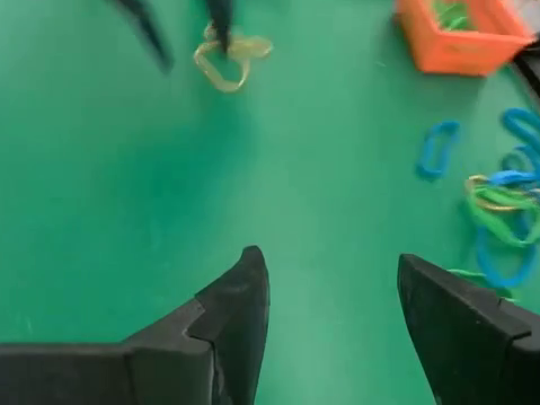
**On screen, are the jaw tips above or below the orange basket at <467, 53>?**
below

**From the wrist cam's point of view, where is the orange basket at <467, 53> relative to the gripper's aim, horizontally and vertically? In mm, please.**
right by 162, up by 68

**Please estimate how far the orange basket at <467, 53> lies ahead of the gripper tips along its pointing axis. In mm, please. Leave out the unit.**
321

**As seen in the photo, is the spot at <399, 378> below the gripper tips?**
yes

